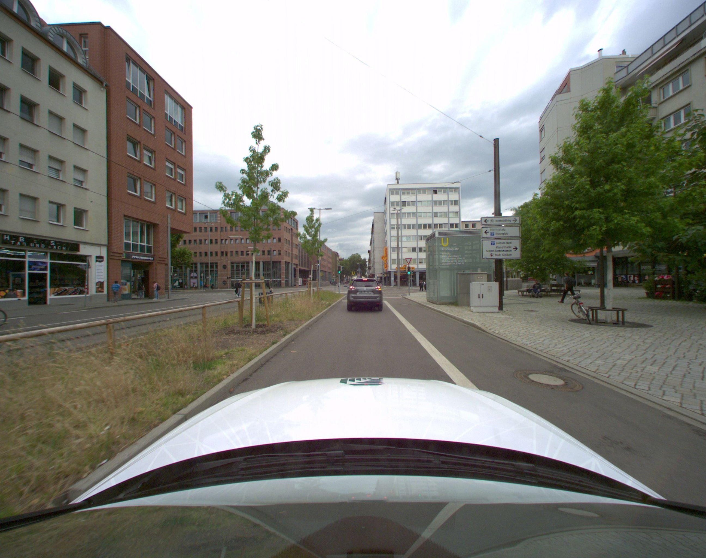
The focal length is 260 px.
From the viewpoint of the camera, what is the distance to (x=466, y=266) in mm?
15727

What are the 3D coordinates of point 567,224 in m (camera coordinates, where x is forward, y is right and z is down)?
(9.07, 7.20, -1.78)

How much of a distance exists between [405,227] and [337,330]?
64.3 metres

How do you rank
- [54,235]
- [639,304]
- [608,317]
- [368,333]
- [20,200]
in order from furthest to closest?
[54,235] → [20,200] → [639,304] → [608,317] → [368,333]

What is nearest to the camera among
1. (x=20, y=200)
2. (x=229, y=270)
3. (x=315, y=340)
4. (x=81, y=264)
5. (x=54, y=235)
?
(x=315, y=340)

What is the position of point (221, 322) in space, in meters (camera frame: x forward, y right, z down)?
(8.96, -4.65, 1.51)

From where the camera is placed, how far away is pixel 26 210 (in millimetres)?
16216

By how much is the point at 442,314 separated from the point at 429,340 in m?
5.96

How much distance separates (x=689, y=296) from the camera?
13.3 meters

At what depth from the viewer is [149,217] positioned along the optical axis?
2499 centimetres

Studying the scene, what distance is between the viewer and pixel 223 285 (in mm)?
67961

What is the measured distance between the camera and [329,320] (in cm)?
1015

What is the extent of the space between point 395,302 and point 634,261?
1263 centimetres

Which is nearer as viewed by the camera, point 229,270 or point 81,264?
point 81,264

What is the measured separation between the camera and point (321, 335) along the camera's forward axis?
7.47m

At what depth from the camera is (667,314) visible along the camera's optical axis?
1008 cm

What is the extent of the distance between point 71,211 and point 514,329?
27.5 meters

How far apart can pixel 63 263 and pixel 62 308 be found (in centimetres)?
397

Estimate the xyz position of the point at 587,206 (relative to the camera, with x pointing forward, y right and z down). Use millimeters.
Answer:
(8692, 7563, -2309)

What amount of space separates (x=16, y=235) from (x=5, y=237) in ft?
1.66

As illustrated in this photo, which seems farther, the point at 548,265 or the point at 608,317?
the point at 548,265

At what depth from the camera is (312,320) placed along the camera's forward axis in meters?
9.70

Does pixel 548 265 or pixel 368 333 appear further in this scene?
pixel 548 265
